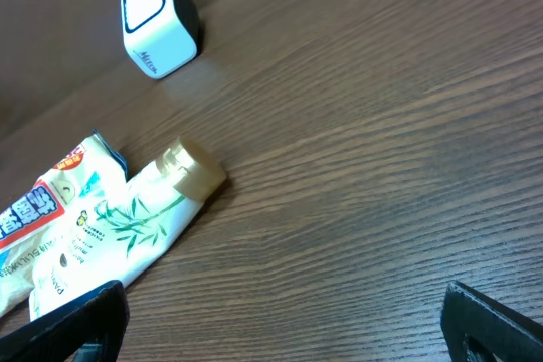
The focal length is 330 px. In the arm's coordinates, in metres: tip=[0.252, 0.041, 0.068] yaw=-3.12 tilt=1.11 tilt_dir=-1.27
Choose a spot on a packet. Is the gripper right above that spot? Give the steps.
Packet: at (11, 239)
Spot straight below the gripper: (366, 341)
Offset right in the image ≈ -0.307 m
Offset up in the image ≈ 0.098 m
Image right, in the arm's axes = (cos(yaw), sin(yaw)) = (cos(-3.12), sin(-3.12)) = (-1.000, -0.022)
Image up, in the arm's axes = (-sin(yaw), cos(yaw)) = (0.022, -1.000)
Move = offset right × image right + offset up × image up = -0.307 × (-1.000, -0.022) + 0.098 × (0.022, -1.000) = (0.309, -0.091) m
Goal = tip + move = (0.252, 0.041) + (0.309, -0.091) = (0.561, -0.050) m
Length of the move = √(0.309² + (-0.091)²) = 0.322 m
Lined up (within 0.02 m)? 0.322 ≥ 0.02, so no
